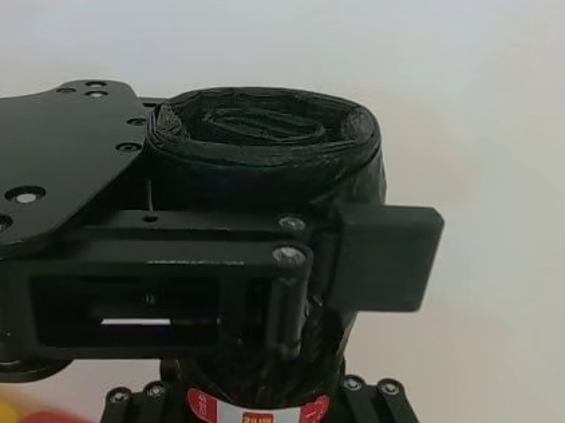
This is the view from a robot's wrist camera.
Tell me if pixel 470,161 is beyond 20 inches from the camera.
=> No.
Tell me the distance from the viewpoint to pixel 59,352.
=> Estimated at 3.5 inches.
Camera distance of pixel 431,315?
=> About 10.4 inches.
